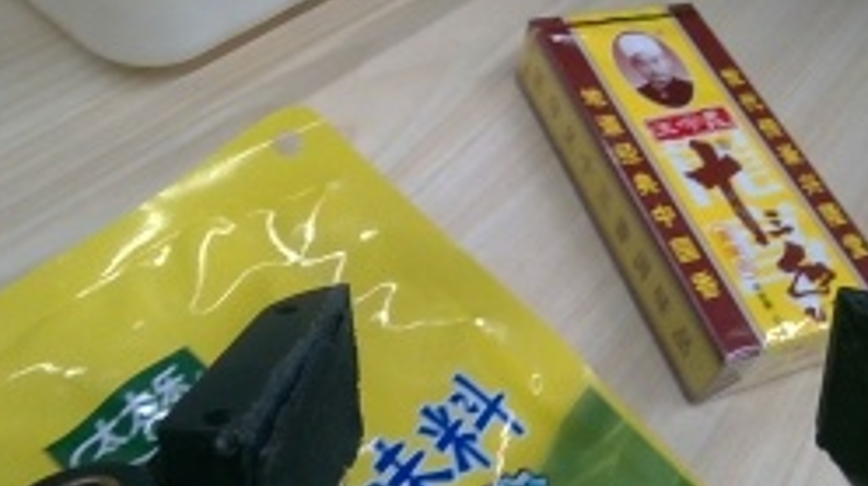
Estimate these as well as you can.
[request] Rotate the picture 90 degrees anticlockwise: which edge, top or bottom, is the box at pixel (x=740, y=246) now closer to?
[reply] Top
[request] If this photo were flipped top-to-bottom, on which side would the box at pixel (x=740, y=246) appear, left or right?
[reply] Right
